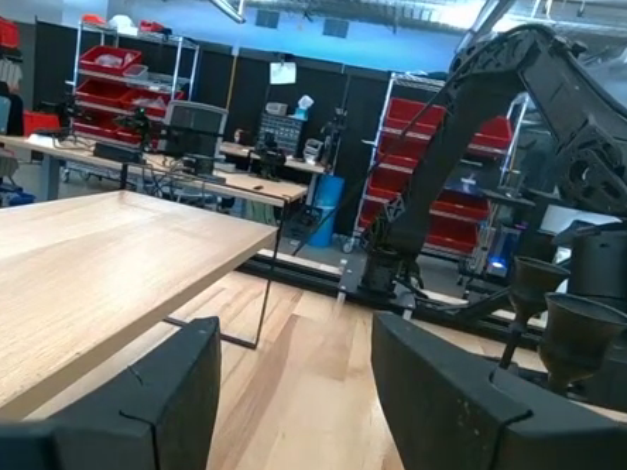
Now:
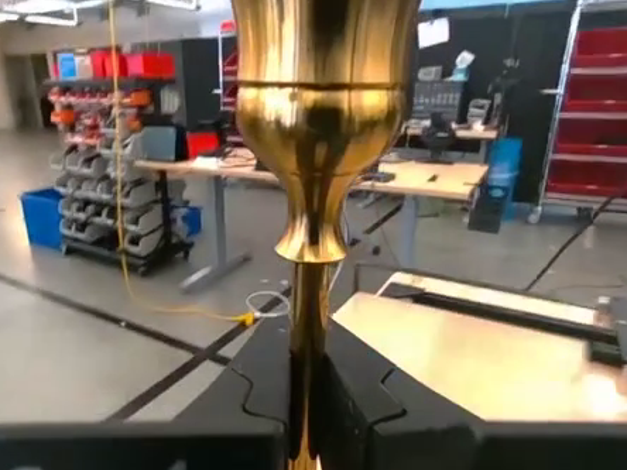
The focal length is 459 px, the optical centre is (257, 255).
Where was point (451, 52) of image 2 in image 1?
[295, 94]
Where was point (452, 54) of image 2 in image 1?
[296, 95]
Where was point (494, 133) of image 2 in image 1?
[322, 169]
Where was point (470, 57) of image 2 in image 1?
[311, 101]
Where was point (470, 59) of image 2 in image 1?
[310, 103]
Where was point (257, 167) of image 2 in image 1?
[96, 153]
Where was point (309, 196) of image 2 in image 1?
moved
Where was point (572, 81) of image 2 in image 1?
[383, 136]
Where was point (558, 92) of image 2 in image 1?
[374, 144]
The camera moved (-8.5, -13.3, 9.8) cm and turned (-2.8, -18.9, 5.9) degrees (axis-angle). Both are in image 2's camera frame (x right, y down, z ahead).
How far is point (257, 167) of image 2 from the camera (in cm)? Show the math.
In image 1: (96, 153)
Lens distortion: small
With the camera's turn undone = (96, 153) rotated by (2.8, 18.9, -5.9) degrees = (242, 145)
Shift in y = 145 − 167 = -22 px
Pixels from centre = 145 − 255 = -110 px
Depth = (focal length × move down − pixels from centre × move ahead) / shift = (459 × (-13.3) − (-110) × 9.8) / (-22) = (-6104.7 − (-1078)) / (-22) = -5026.7 / (-22) = 228.5 cm
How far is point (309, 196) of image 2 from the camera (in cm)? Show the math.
In image 1: it moved, so can't triangulate
Depth by eye ≈ 7.9 cm
